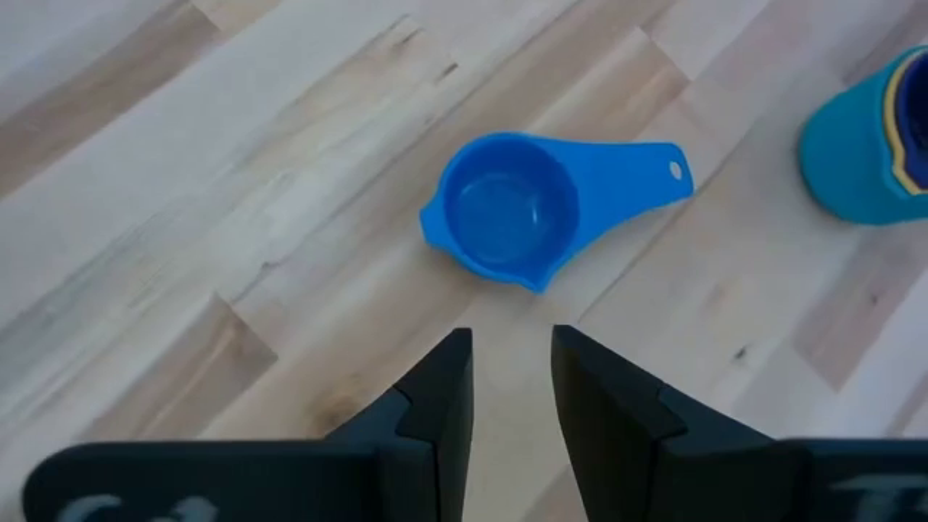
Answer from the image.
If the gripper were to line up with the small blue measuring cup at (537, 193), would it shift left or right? right
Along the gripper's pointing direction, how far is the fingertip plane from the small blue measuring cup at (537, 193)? 13.0 centimeters
